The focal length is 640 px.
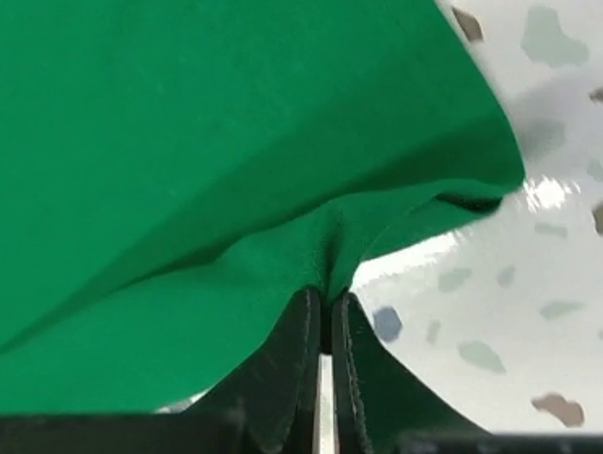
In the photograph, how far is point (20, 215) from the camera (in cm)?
29.8

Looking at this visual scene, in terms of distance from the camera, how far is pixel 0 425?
0.04 metres

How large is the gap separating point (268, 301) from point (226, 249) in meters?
0.04

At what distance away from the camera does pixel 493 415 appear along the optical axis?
0.25 metres

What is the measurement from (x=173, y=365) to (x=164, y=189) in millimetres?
72

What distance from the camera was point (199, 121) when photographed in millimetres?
242

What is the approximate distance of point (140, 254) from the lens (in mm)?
279

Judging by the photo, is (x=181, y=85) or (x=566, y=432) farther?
(x=181, y=85)

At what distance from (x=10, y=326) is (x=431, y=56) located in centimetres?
25.5

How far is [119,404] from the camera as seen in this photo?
0.29 meters

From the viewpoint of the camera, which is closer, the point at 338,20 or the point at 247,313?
the point at 338,20

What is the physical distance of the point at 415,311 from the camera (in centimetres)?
24.3

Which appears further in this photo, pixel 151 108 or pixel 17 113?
pixel 17 113

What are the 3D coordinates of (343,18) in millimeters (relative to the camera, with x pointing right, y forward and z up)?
(14, 208, 68)

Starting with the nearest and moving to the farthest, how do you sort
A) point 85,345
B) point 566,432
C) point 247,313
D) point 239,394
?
1. point 566,432
2. point 239,394
3. point 247,313
4. point 85,345

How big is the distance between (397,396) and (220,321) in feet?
0.55

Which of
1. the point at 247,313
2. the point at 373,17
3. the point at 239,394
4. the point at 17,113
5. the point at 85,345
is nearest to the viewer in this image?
the point at 239,394

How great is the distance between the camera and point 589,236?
0.677 ft

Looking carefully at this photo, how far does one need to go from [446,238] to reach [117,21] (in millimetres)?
145

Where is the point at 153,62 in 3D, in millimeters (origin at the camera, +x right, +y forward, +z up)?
(-55, 241, 61)

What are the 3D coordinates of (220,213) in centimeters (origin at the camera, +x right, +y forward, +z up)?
(-3.2, 25.6, 0.5)

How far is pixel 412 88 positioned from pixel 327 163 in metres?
0.04

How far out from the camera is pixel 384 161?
22.2cm
